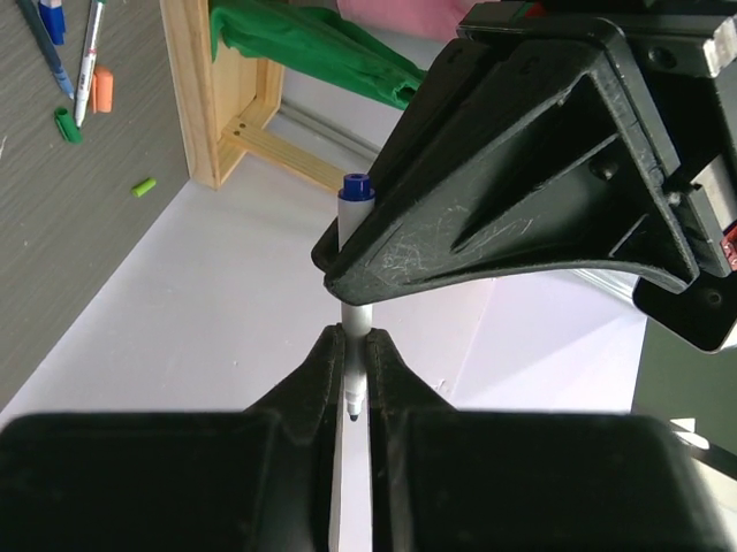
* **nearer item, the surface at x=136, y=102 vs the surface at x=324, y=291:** The surface at x=136, y=102
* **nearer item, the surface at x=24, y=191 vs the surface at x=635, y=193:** The surface at x=635, y=193
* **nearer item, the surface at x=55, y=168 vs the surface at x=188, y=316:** The surface at x=55, y=168
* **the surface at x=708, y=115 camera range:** 10.4 centimetres
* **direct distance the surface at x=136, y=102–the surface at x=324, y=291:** 40.1 centimetres
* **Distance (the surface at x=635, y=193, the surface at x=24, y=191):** 52.5 centimetres
